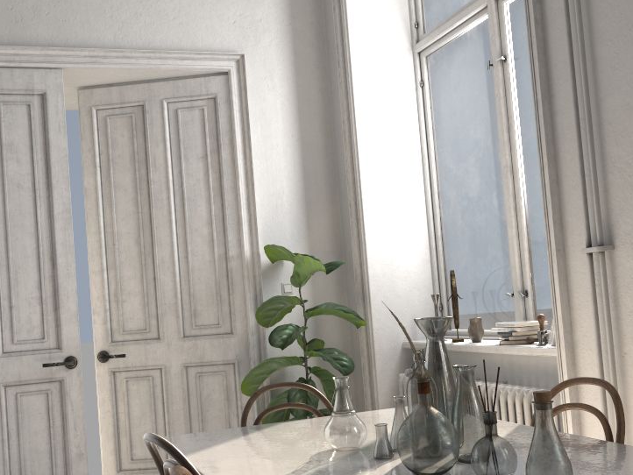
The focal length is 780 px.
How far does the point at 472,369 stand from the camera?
2080mm

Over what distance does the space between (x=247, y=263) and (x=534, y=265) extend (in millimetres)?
1826

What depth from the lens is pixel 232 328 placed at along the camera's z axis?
16.7ft

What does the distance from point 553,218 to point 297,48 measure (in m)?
2.71

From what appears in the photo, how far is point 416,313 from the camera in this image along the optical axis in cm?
511

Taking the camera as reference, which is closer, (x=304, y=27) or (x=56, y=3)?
(x=56, y=3)

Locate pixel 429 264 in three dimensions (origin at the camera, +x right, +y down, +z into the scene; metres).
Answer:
(0.74, 0.18, 5.18)

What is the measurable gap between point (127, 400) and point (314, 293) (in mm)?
1442

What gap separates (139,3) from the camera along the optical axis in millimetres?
5035

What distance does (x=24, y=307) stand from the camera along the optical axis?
4.61 meters

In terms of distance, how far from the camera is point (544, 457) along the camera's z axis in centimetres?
174

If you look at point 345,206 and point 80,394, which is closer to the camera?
point 80,394

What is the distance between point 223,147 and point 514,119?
1885mm

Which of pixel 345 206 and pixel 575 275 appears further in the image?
pixel 345 206

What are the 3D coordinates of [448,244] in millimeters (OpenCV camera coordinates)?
(846, 45, 5067)

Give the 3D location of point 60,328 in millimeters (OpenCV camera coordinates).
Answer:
(-1560, 553, 4648)

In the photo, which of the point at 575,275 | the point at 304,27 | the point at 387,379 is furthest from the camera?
the point at 304,27

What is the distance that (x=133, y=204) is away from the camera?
5.18 m

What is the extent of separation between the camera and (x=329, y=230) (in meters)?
5.35

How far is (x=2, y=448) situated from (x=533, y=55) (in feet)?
11.8

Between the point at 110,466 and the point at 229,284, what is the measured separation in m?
1.44

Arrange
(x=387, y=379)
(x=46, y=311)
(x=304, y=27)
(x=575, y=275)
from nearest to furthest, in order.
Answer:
(x=575, y=275), (x=46, y=311), (x=387, y=379), (x=304, y=27)

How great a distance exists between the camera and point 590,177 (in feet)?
10.2
